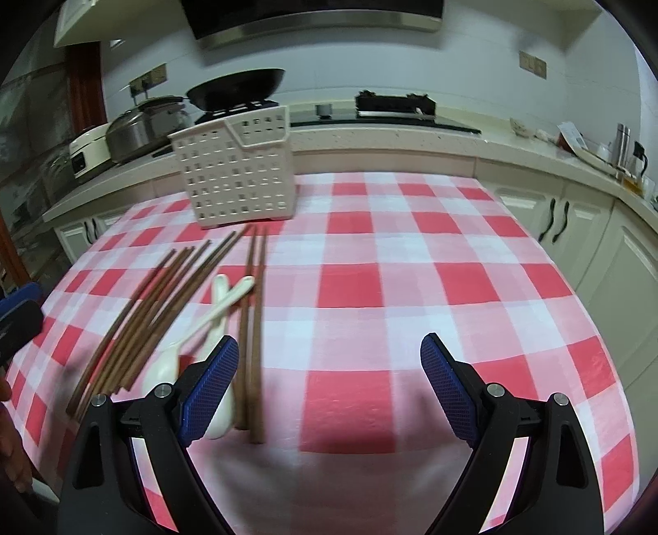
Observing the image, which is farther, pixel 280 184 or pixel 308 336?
pixel 280 184

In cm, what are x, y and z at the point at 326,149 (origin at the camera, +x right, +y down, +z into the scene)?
(-0.7, -22.2, 42.1)

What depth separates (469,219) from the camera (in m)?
0.311

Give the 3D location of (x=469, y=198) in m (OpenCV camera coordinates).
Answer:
(0.234, -0.124, 0.369)

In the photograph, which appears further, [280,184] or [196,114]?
[196,114]

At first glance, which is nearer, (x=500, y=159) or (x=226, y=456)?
(x=226, y=456)

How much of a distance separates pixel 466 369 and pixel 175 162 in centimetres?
58.5

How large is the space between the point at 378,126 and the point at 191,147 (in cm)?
31.6

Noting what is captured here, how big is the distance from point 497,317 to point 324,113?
0.503 meters

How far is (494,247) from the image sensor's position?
0.844 ft

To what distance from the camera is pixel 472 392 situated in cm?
6.9

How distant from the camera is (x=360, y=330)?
0.616ft

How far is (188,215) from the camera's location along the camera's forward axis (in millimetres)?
389

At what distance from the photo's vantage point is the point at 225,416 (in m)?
0.133

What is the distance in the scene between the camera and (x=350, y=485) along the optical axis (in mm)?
103

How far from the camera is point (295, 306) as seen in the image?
0.693 feet

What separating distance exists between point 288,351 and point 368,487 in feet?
0.362
